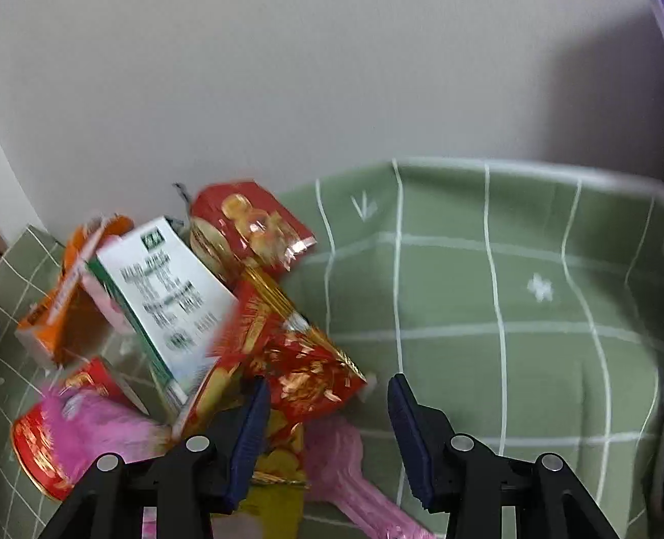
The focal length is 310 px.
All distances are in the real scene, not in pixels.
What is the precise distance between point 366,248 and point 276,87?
0.099 metres

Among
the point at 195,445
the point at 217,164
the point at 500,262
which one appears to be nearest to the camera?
the point at 195,445

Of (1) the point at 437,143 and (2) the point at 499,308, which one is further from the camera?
(1) the point at 437,143

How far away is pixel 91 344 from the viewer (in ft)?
0.654

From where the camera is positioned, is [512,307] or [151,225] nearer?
[512,307]

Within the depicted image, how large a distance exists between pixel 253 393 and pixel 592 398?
127 millimetres

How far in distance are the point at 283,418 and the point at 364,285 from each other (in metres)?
0.073

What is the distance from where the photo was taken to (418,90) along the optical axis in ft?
0.430

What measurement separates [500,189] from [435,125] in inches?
1.77

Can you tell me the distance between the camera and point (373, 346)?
0.454 feet

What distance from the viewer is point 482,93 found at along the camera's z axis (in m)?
0.122

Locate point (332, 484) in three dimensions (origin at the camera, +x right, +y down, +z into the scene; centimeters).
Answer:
(0.0, 9.7, 11.8)

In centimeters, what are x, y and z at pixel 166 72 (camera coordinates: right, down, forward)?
(-9.6, -12.1, 14.0)

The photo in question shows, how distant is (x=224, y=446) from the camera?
7.1 centimetres

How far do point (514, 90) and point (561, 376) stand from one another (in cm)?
13.1

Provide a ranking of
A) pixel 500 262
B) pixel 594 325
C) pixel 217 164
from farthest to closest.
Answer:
1. pixel 217 164
2. pixel 500 262
3. pixel 594 325

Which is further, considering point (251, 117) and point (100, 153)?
point (100, 153)

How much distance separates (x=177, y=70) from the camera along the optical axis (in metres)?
0.139

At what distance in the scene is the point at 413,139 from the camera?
0.149m

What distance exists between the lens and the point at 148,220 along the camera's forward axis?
226 mm

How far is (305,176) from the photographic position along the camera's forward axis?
17.7 cm

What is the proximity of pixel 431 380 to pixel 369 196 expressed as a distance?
0.315 feet

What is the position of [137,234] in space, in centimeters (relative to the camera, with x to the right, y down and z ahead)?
(-11.7, -2.5, 16.2)
